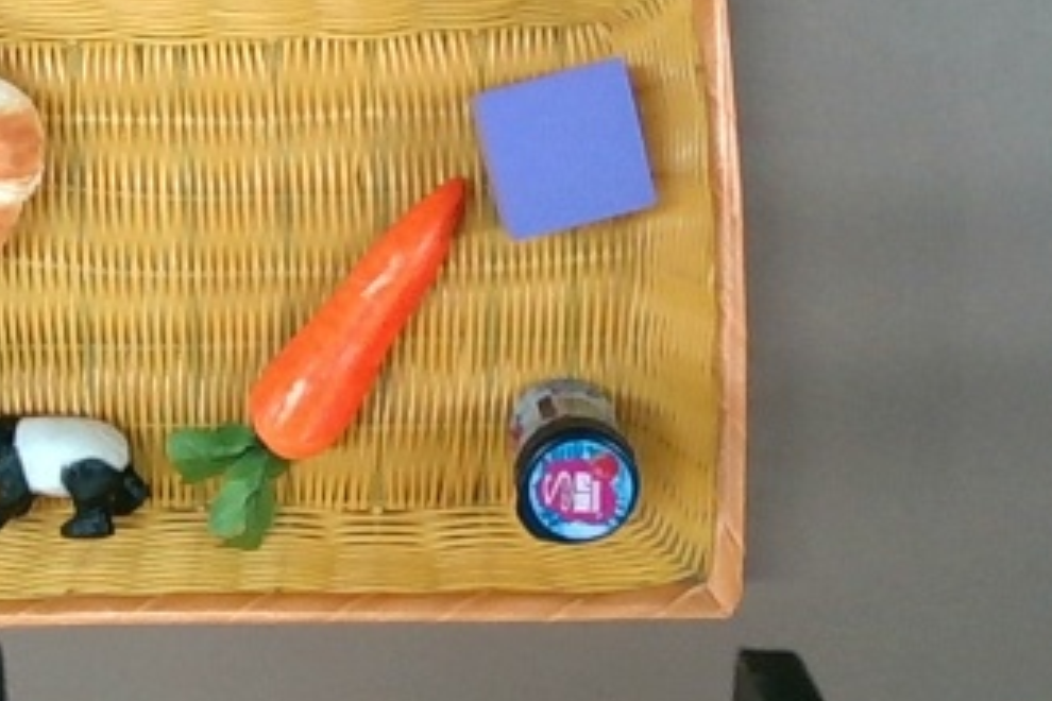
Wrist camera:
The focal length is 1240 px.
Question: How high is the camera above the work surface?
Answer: Approx. 55.6 cm.

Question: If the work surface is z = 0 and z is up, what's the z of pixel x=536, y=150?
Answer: Approx. 6.6 cm.

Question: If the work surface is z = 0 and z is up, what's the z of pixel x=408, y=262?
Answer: Approx. 3.5 cm.

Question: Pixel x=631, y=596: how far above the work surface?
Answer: Approx. 6.4 cm.

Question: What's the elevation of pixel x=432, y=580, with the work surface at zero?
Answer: Approx. 5.2 cm.

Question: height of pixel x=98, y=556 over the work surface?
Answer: Approx. 3.9 cm.

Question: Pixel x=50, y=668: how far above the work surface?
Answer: Approx. 0.0 cm.

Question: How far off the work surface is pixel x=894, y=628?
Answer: Approx. 0.0 cm.

